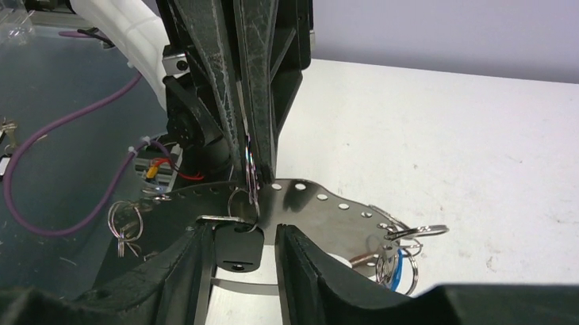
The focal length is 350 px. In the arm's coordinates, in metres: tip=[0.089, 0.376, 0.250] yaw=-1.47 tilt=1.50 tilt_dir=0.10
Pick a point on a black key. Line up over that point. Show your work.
Black key: at (239, 242)
Spot straight below the gripper: (243, 231)
Offset right in the image ≈ -0.002 m
Offset up in the image ≈ -0.006 m
Image right, in the arm's axes = (cos(yaw), sin(yaw)) = (cos(-1.47), sin(-1.47)) = (0.101, -0.995)
Image up, in the arm's axes = (-sin(yaw), cos(yaw)) = (0.995, 0.101)
Move = offset right * image right + offset up * image up = -0.002 * (0.101, -0.995) + (-0.006) * (0.995, 0.101) = (-0.006, 0.001) m
New position = tip + move = (0.089, 0.376) + (-0.006, 0.001) = (0.083, 0.377) m
Distance to move = sqrt((-0.006)^2 + 0.001^2) = 0.006 m
Already lined up (within 0.02 m)? 0.006 < 0.02, so yes
